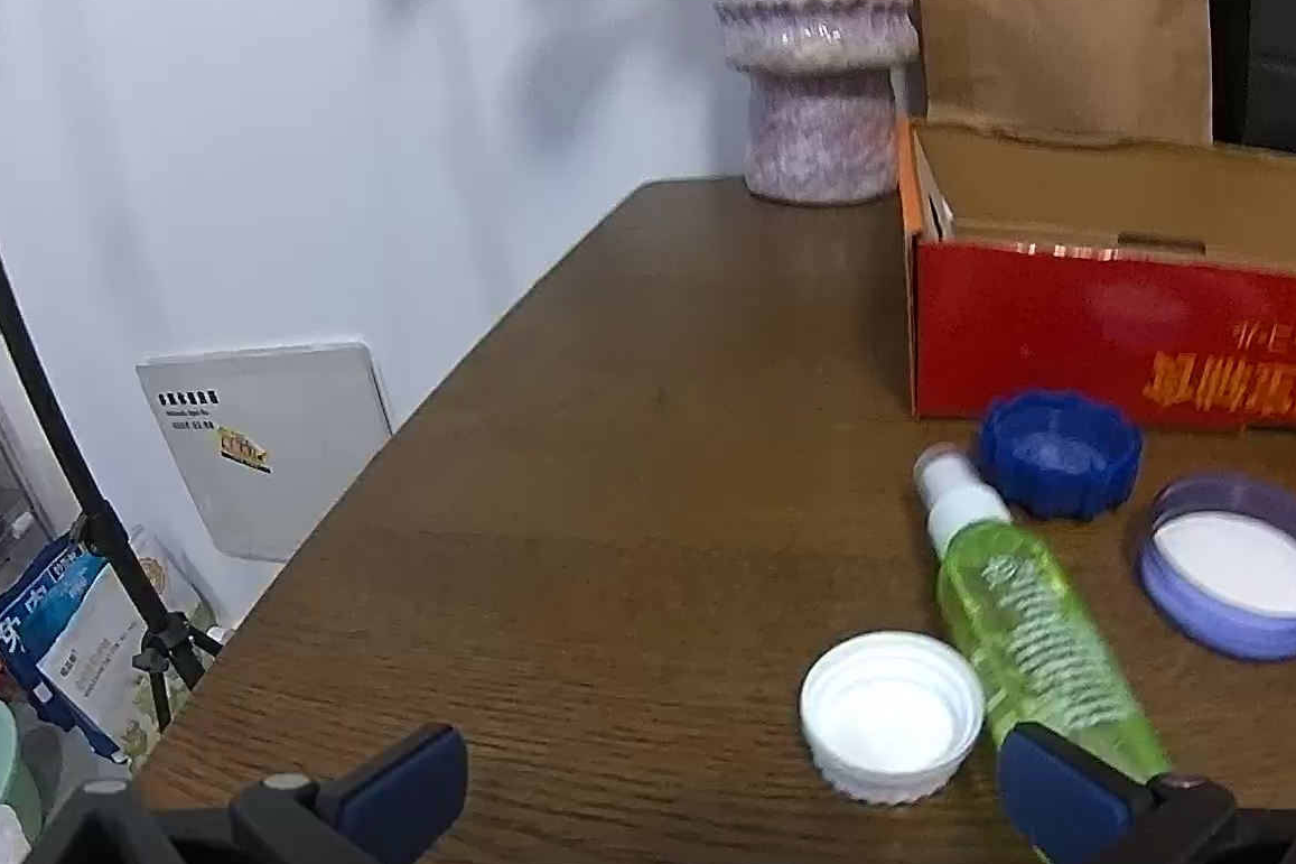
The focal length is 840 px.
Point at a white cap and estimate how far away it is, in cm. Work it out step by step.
Location: (893, 713)
Edges: (800, 718), (984, 718)
Size in pixels = 984 - 800 = 184 px
True size ~ 4.1 cm
Distance = focal length * true size / size in pixels = 840 * 4.1 / 184 = 18.7 cm
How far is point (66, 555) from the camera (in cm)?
113.8
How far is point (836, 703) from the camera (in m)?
0.184
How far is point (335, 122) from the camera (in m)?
0.665
